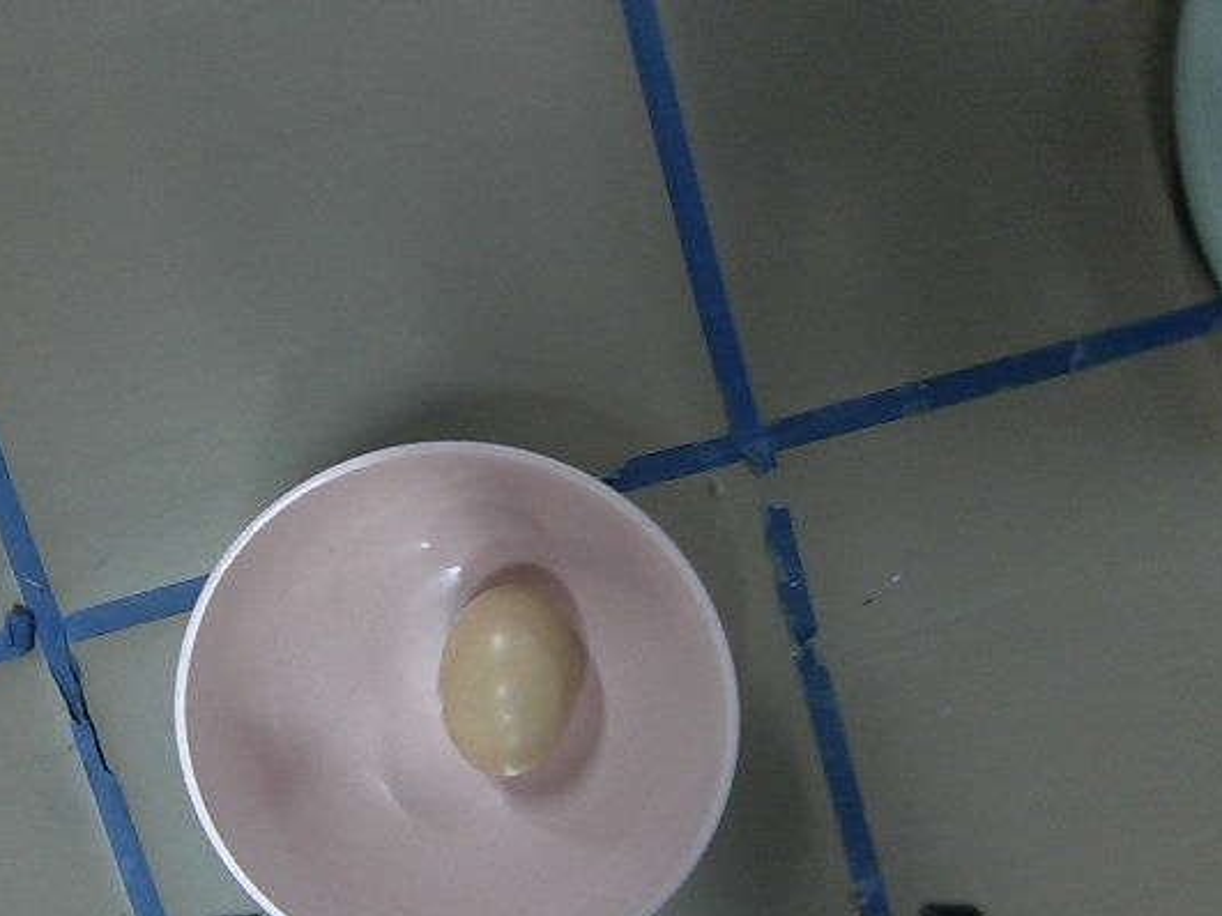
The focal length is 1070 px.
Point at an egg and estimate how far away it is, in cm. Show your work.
Location: (512, 666)
Opposite edges: (480, 769), (535, 593)
Apparent size = sqrt((535 - 480)**2 + (769 - 593)**2) = 184 px
Actual size ~ 5.5 cm
Distance = focal length * actual size / apparent size = 1070 * 5.5 / 184 = 32.0 cm
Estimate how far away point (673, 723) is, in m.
0.307
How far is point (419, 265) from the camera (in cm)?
33.4
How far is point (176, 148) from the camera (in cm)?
33.0
